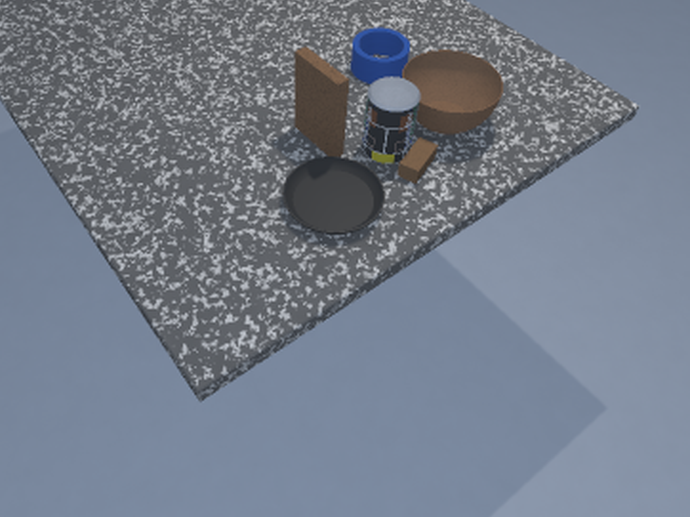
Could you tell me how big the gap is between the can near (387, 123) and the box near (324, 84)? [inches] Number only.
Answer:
1.2
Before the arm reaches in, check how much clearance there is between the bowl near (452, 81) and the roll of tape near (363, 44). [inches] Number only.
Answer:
1.7
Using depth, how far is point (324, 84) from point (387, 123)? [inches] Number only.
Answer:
4.0
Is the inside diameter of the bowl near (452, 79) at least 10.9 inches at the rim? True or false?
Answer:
false
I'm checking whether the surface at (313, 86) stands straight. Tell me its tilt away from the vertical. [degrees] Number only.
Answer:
0
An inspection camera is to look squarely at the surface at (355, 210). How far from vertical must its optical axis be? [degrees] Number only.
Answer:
0
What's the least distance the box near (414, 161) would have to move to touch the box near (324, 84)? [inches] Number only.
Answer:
3.5
